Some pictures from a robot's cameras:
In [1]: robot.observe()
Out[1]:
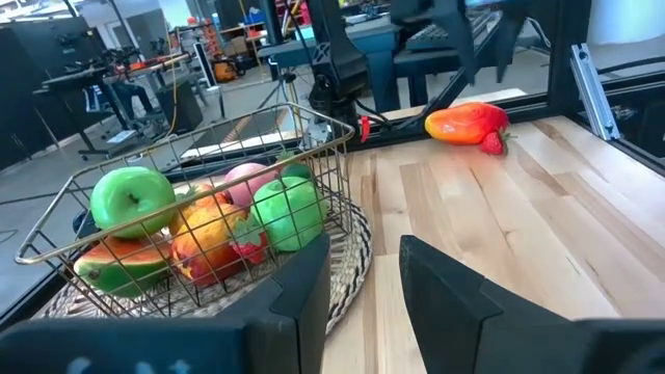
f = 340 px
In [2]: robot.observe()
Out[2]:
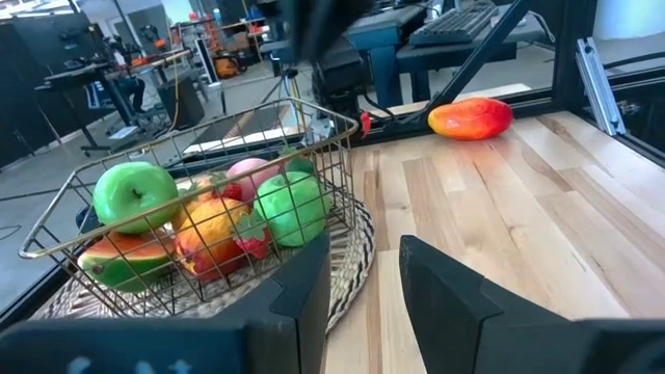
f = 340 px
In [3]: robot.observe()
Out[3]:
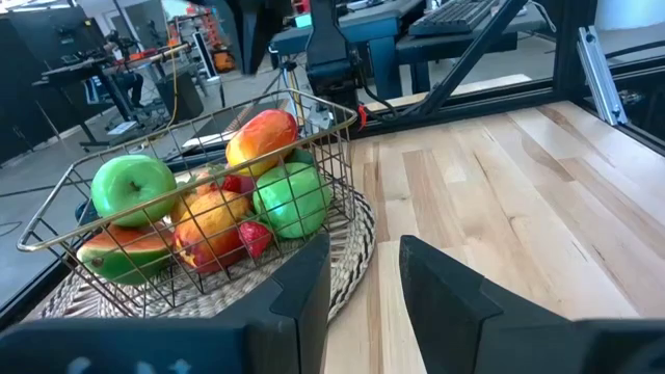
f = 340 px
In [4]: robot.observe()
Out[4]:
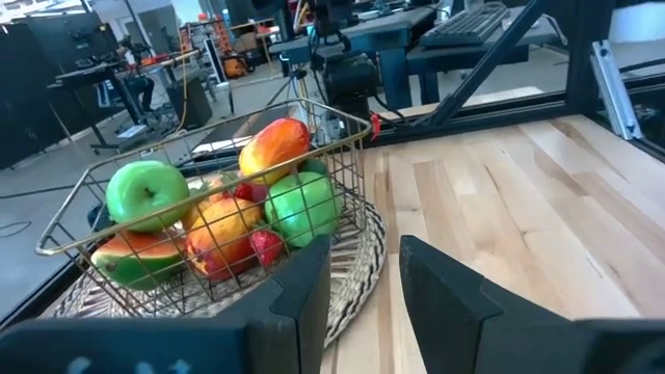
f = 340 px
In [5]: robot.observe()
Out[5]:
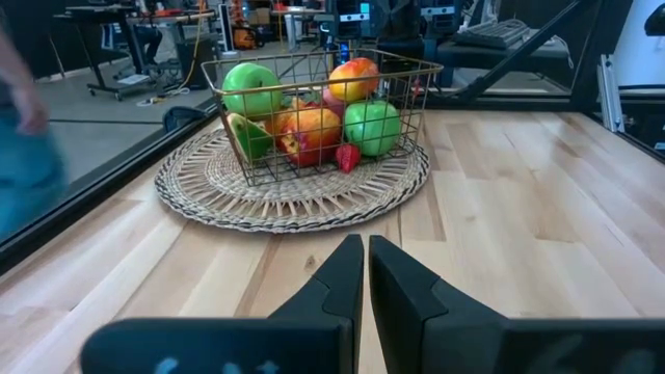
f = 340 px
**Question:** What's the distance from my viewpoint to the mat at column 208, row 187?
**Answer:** 35.0 cm

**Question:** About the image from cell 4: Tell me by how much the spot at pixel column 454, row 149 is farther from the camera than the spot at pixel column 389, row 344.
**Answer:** 25.7 cm

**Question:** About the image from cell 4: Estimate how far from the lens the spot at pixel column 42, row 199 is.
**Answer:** 320.4 cm

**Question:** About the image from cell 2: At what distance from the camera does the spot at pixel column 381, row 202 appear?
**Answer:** 43.4 cm

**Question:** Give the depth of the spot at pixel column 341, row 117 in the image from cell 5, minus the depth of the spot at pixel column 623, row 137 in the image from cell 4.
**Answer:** -7.0 cm

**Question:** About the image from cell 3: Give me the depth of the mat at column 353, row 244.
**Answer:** 35.3 cm

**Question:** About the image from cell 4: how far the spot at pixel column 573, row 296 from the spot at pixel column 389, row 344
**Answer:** 15.2 cm

